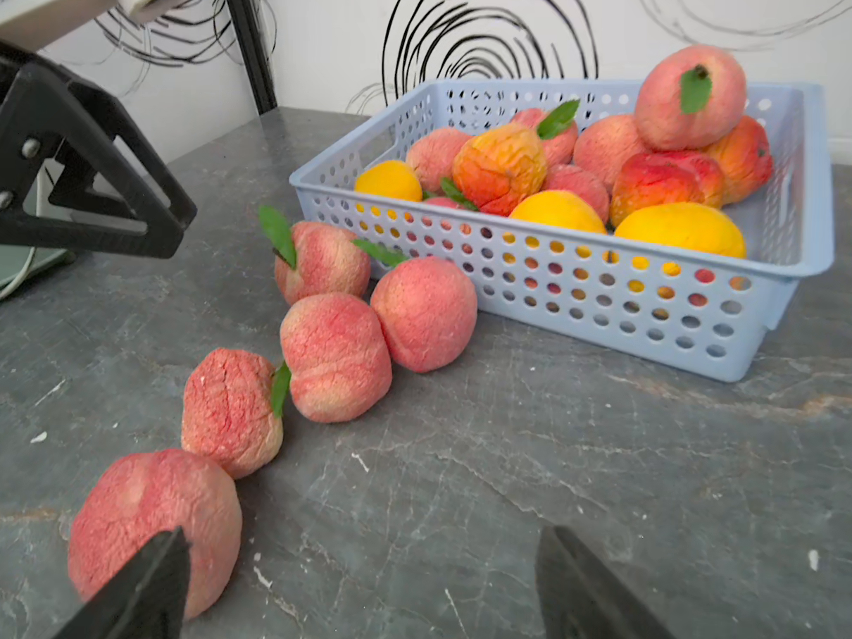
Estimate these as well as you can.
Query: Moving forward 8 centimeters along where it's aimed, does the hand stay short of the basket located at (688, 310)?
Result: Yes.
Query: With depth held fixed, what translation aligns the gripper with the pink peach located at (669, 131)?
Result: Right by 22.0 centimeters, up by 2.5 centimeters.
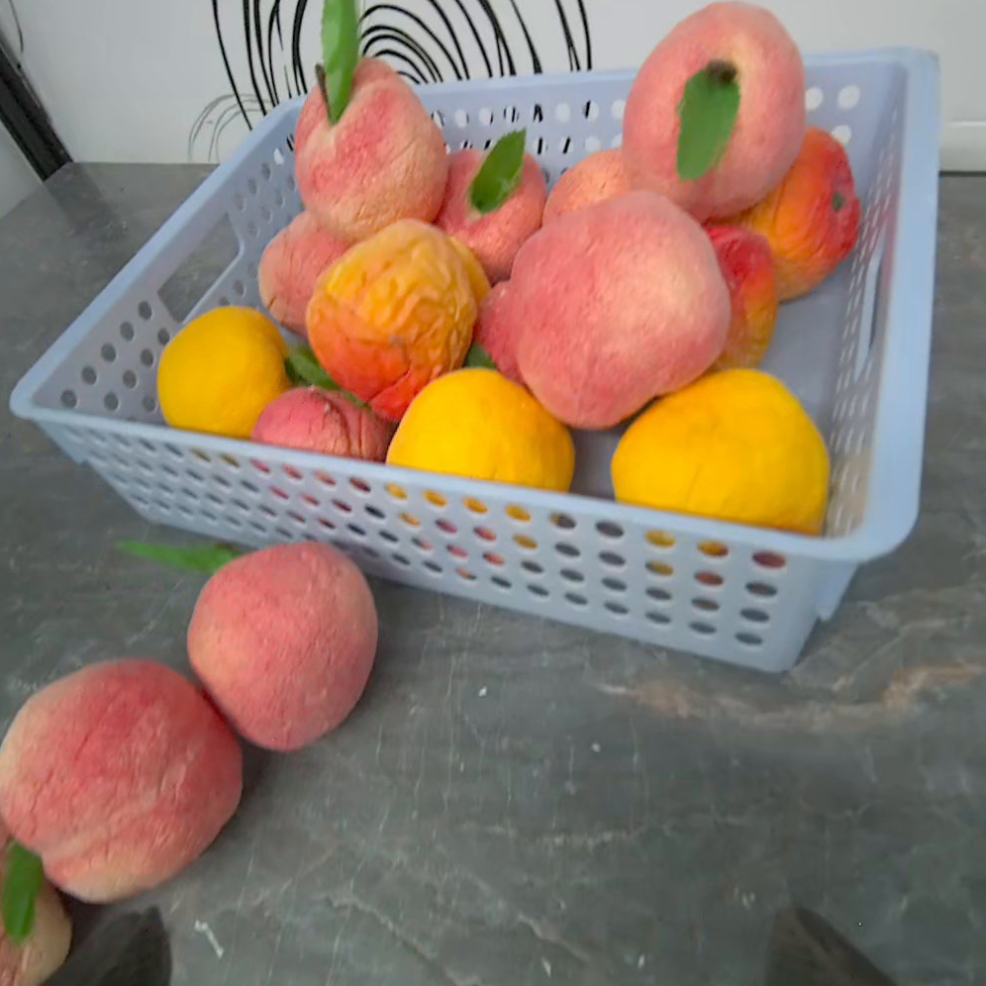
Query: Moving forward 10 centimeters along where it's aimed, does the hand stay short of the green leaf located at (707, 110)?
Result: Yes.
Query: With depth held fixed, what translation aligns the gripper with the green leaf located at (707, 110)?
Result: Right by 8.2 centimeters, up by 11.6 centimeters.
